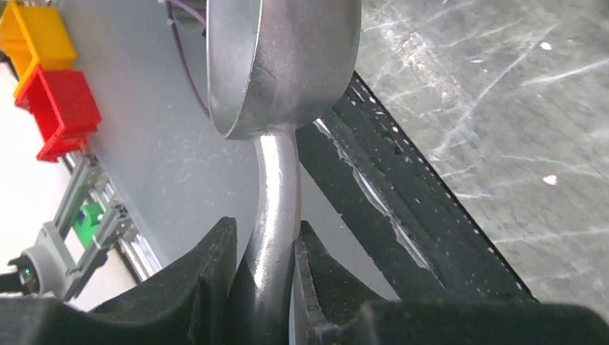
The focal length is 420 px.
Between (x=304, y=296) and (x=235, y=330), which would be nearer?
(x=304, y=296)

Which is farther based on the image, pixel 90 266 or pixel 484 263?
pixel 90 266

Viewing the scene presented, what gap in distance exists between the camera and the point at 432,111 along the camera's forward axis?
39.7 cm

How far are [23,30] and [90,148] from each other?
0.229m

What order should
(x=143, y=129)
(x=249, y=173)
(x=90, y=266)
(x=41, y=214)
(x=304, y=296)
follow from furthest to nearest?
(x=41, y=214) > (x=90, y=266) > (x=143, y=129) > (x=249, y=173) > (x=304, y=296)

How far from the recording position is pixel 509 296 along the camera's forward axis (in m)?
0.393

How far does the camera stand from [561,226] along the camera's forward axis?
0.357 metres

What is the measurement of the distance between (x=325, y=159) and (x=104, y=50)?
46.1cm

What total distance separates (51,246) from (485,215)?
35.26 inches

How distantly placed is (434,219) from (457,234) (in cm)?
2.5

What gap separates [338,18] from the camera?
0.118m

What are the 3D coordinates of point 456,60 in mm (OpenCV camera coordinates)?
(133, -98, 374)

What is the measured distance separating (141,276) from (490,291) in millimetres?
628

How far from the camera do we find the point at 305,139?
1.580 feet

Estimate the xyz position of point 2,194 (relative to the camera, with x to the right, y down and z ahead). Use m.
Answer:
(-0.849, 0.062, 1.122)

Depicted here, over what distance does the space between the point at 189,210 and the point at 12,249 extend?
856 mm

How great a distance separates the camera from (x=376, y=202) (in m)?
0.446

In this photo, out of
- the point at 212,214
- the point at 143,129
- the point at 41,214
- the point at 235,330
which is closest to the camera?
the point at 235,330

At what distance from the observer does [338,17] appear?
0.118m

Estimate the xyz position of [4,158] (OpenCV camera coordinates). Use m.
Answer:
(-0.813, -0.037, 1.081)

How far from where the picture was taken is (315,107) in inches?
5.03

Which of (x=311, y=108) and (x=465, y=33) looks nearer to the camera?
(x=311, y=108)

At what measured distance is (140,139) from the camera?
2.230 ft
